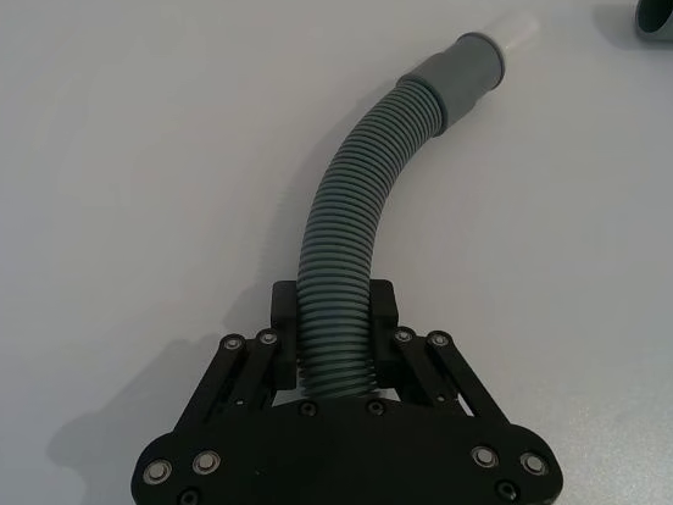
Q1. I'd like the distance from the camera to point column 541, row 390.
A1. It's 16.8cm away.

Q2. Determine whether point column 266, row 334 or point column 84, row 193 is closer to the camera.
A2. Point column 266, row 334, by the look of it.

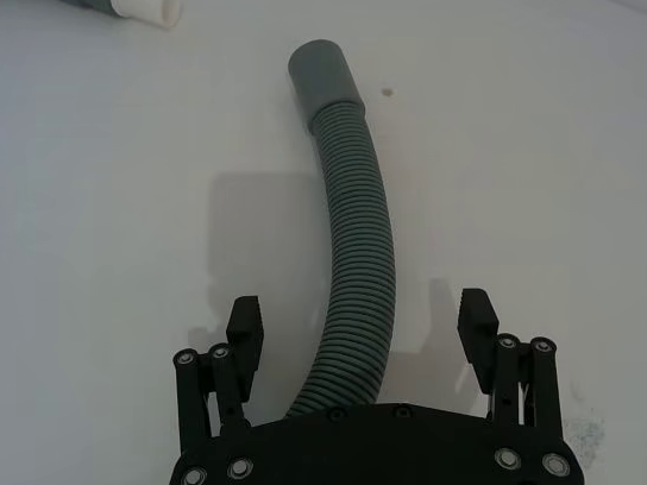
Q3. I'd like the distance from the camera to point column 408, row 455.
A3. It's 10.7cm away.

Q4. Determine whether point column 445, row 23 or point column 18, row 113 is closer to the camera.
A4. Point column 18, row 113, by the look of it.

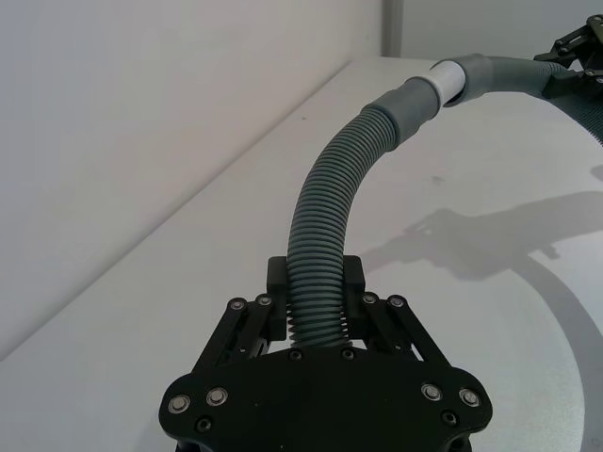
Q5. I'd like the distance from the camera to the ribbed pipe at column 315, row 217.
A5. It's 16.0cm away.

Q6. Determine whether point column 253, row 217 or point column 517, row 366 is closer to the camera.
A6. Point column 517, row 366, by the look of it.

